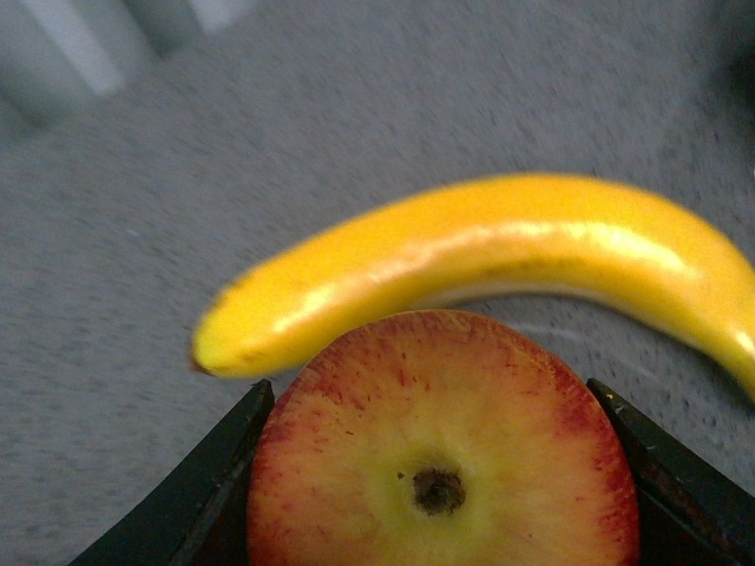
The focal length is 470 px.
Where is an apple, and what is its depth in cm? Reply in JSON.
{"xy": [433, 439], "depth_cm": 6.8}
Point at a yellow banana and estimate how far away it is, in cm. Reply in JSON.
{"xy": [615, 244], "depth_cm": 14.1}
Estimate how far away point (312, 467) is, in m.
0.07
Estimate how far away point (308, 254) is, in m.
0.15
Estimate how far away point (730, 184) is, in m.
0.18
